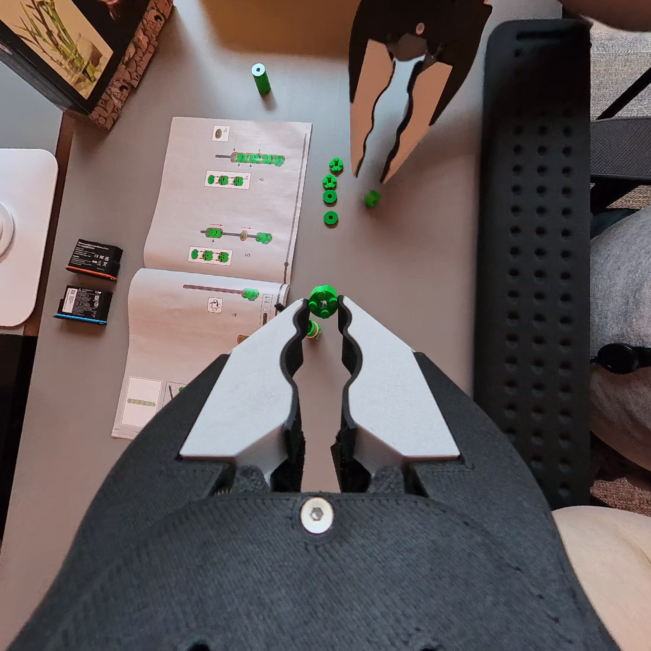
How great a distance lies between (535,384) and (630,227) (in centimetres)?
23.3

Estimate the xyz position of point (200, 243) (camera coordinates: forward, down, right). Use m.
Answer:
(0.315, -0.094, -0.145)

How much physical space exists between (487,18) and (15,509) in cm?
64.0

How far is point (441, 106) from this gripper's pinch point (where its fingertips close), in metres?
0.215

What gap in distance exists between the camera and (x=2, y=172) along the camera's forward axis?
34.8 cm

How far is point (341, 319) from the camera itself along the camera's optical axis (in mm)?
126

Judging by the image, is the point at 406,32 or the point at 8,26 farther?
the point at 8,26

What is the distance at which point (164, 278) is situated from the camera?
304mm

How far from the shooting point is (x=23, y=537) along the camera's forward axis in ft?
1.001

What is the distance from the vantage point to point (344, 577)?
0.043 meters

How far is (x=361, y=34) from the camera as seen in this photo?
0.677 feet

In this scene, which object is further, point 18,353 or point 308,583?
point 18,353

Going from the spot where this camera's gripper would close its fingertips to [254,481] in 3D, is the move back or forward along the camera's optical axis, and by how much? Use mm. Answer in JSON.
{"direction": "back", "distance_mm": 94}

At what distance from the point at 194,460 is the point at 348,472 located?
9.81 inches

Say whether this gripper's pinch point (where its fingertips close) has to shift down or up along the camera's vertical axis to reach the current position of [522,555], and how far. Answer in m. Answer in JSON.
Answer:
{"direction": "down", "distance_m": 0.055}

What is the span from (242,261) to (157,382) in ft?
0.549

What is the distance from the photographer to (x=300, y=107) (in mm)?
325

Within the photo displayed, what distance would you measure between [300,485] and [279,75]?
472mm

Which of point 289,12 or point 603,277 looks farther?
point 289,12

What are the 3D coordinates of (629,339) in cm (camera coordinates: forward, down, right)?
(27.3, 1.4, 30.3)

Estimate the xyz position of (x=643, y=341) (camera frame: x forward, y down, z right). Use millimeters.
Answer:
(264, 16, 307)

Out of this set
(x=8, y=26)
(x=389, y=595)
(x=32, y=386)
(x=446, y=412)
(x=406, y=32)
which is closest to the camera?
(x=389, y=595)

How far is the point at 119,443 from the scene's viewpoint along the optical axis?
0.306 m

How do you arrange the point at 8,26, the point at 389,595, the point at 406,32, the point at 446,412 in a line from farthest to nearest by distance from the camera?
the point at 8,26 → the point at 406,32 → the point at 446,412 → the point at 389,595

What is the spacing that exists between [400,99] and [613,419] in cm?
43.1

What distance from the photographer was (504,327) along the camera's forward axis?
26.2 cm

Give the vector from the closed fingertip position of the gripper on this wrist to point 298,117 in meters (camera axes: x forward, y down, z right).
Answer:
(0.171, -0.232, -0.031)
